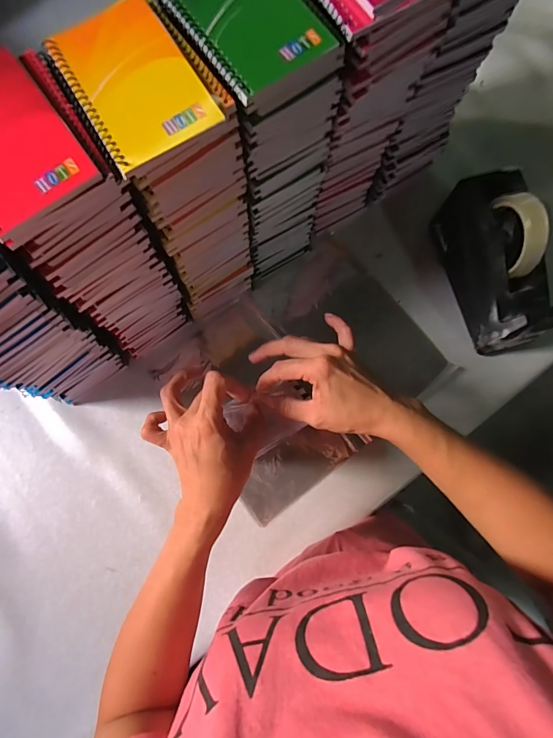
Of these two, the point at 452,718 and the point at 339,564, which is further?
the point at 339,564

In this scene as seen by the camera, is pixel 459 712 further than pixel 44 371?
No

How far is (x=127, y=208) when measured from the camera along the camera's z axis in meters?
0.297

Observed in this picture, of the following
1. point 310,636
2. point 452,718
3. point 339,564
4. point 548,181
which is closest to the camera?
point 452,718

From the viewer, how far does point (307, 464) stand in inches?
18.75

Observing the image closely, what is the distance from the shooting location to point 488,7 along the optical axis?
1.199ft

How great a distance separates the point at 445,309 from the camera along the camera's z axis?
0.532m

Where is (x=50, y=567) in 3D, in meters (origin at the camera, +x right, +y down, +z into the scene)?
(-0.277, 0.244, 0.423)

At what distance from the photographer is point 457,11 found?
13.72 inches

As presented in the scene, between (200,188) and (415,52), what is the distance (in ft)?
0.703

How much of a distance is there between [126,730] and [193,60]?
507 mm

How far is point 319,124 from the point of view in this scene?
0.351m

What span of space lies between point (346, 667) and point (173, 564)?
5.96 inches

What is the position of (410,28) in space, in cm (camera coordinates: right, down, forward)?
(10.2, -26.3, 31.9)

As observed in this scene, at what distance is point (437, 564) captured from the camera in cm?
25.8

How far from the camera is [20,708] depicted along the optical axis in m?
0.388

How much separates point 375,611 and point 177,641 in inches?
6.73

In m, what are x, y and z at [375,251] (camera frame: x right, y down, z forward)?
(0.137, -0.163, 0.553)

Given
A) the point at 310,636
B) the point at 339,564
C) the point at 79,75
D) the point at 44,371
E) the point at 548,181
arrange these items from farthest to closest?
1. the point at 548,181
2. the point at 44,371
3. the point at 339,564
4. the point at 79,75
5. the point at 310,636

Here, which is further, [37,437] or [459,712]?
[37,437]

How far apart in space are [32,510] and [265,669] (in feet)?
1.251

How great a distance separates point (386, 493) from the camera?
461 mm

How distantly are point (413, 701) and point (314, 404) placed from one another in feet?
0.665
